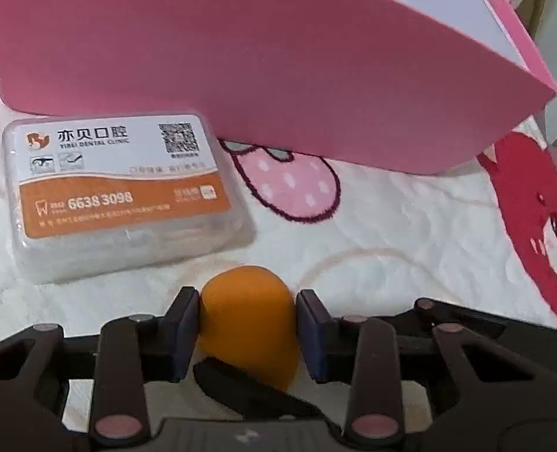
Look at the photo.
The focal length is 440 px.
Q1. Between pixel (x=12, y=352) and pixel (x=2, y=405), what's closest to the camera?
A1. pixel (x=2, y=405)

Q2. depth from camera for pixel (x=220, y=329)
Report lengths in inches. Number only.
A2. 5.6

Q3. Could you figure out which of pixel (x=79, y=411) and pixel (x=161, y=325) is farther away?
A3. pixel (x=79, y=411)

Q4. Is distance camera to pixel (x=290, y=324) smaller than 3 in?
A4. Nope.

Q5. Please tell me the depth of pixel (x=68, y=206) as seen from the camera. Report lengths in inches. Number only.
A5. 5.3

